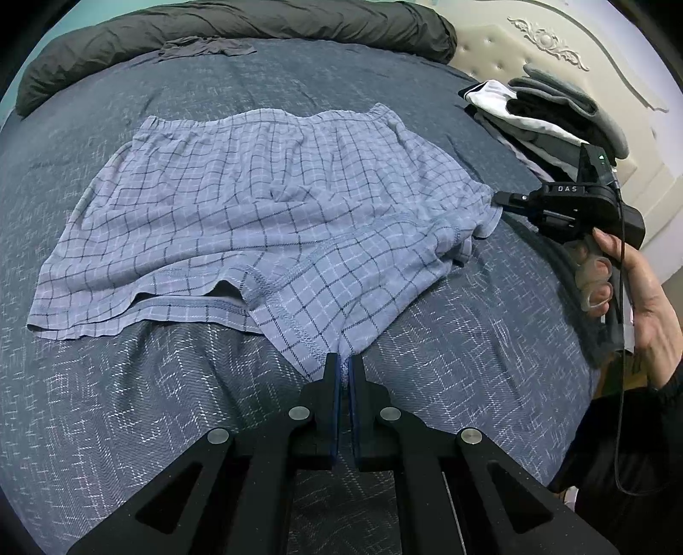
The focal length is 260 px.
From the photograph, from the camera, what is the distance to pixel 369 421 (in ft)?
0.252

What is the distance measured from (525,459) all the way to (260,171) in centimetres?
28.5

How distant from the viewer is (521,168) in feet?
1.275

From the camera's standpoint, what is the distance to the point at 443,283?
0.179 m

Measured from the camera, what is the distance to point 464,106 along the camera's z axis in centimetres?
51.3

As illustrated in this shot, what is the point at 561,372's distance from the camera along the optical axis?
15.9 cm

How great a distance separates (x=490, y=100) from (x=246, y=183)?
570 mm

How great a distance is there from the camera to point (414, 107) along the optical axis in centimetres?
38.8

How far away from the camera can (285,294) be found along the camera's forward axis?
0.447 feet

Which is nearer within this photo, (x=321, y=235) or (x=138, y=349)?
(x=138, y=349)

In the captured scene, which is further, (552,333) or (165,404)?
(552,333)

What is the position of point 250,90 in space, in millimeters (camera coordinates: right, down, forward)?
(-131, -283, 279)

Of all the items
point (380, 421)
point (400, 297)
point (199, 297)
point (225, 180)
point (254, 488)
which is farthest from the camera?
point (225, 180)

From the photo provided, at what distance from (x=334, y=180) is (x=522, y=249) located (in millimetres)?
209

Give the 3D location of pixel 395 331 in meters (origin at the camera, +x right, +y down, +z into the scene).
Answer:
(0.031, 0.024, 0.150)

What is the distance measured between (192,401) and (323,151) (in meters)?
0.221

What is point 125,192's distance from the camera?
14.9 centimetres

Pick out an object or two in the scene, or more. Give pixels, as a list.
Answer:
- cream headboard (555, 46)
- dark grey duvet (213, 25)
- dark blue bed cover (106, 405)
- small grey garment (205, 46)
